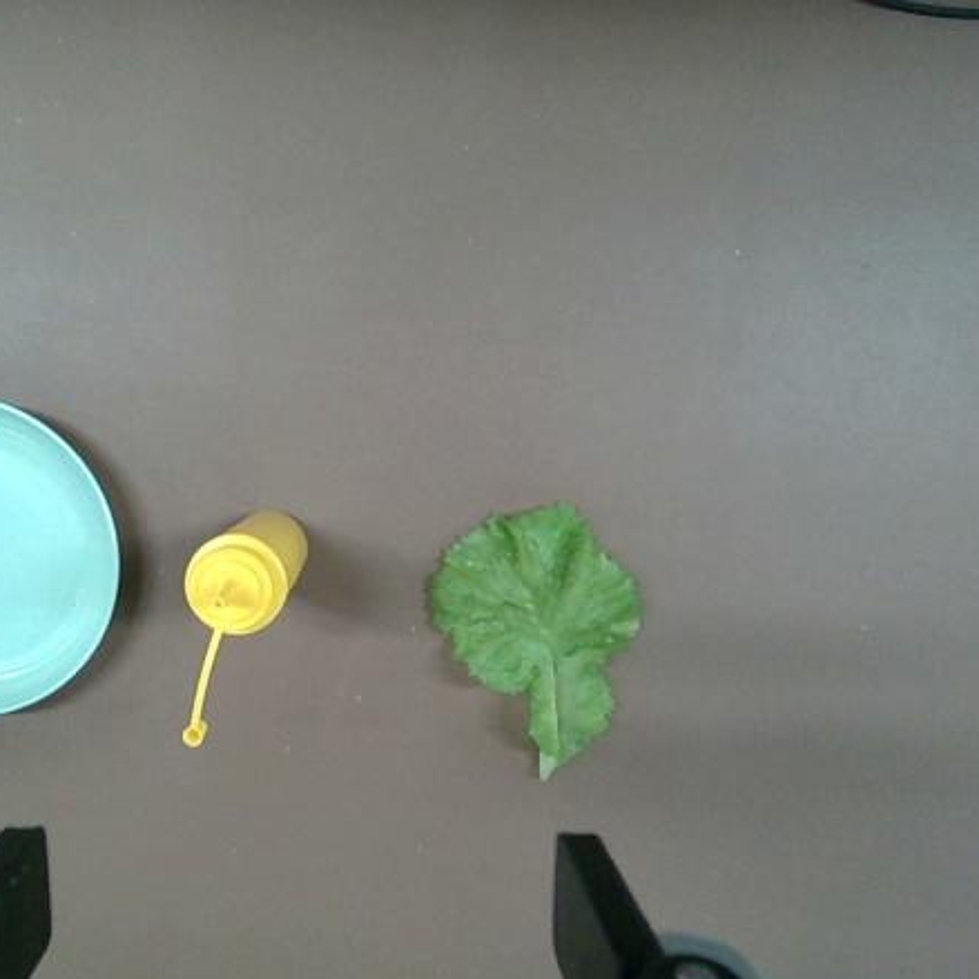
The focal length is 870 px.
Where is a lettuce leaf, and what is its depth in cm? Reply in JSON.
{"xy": [536, 607], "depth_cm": 53.2}
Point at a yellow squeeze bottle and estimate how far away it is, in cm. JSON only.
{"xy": [239, 580], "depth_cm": 38.9}
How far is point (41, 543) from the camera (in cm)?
53.7
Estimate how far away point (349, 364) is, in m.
0.523
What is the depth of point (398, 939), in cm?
57.5
